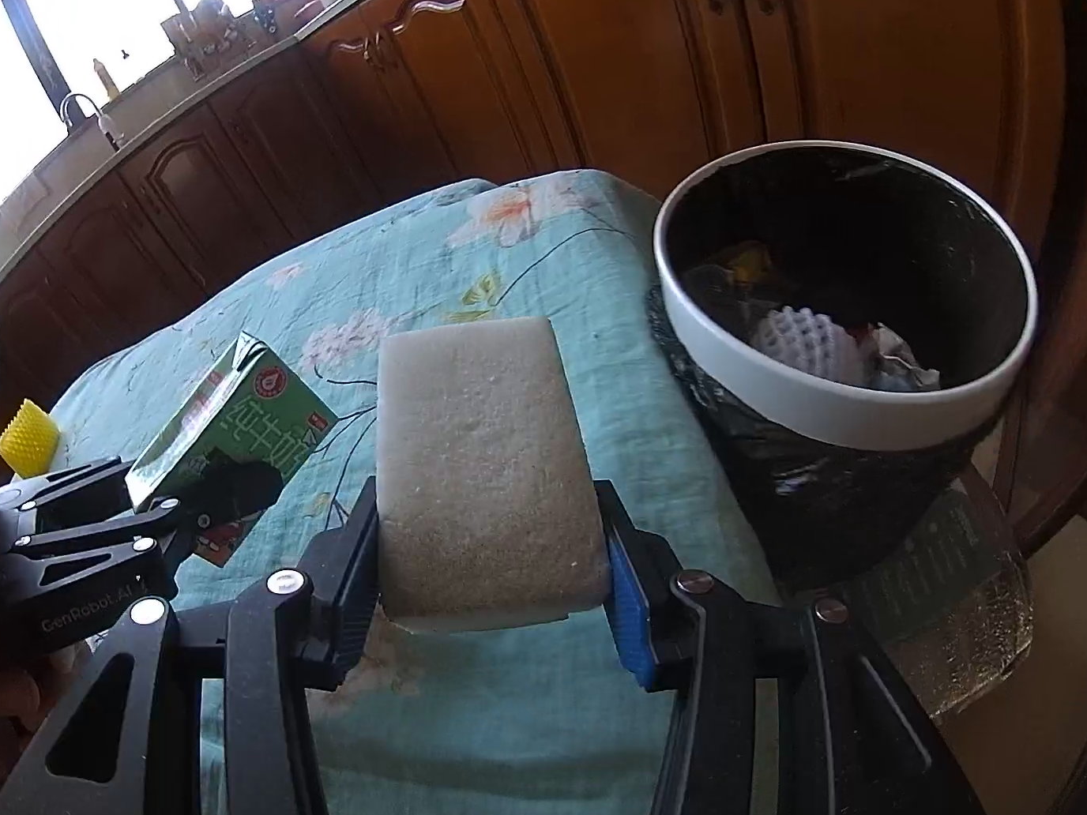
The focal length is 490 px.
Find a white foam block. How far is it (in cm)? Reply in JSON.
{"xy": [483, 469], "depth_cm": 10.9}
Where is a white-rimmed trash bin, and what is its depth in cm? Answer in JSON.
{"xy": [847, 398], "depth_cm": 12.4}
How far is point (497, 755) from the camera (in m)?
0.110
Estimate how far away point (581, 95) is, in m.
0.753
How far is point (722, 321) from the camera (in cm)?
21.1
